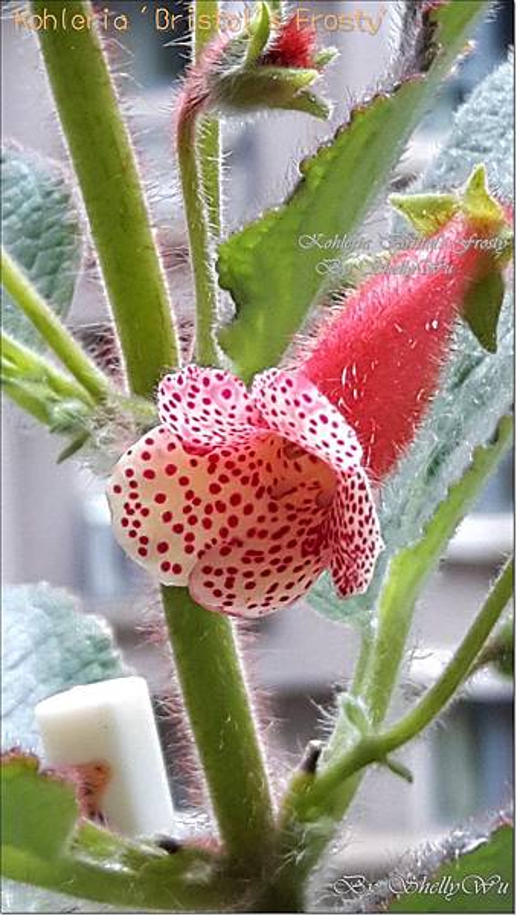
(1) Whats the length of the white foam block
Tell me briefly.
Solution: close to 20 mm
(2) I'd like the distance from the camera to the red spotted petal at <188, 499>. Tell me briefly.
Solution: It's 194 mm away.
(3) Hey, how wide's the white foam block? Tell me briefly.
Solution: I'd put it at 13 mm.
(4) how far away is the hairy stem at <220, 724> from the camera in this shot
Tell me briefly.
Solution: The camera is 212 mm from the hairy stem at <220, 724>.
